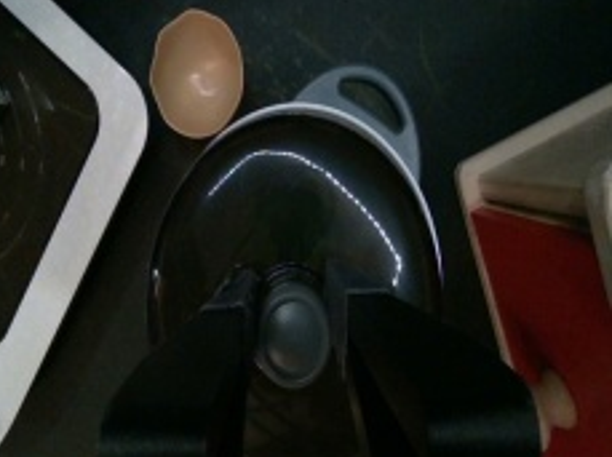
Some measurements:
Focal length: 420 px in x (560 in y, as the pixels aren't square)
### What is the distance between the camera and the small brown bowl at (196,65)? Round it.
Approximately 0.21 metres.

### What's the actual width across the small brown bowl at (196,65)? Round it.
I'd put it at 0.04 metres.

